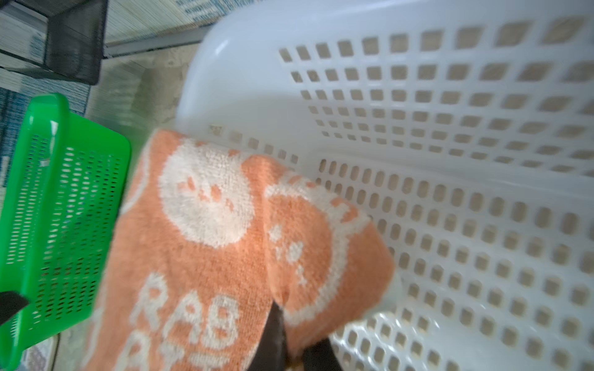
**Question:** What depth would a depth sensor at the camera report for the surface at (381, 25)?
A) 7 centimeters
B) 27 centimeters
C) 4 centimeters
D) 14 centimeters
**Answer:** A) 7 centimeters

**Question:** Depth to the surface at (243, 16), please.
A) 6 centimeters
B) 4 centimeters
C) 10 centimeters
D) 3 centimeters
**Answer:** C) 10 centimeters

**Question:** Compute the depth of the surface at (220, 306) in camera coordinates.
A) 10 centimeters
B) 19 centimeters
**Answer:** A) 10 centimeters

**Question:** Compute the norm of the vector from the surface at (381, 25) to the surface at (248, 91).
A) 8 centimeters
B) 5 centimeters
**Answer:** A) 8 centimeters

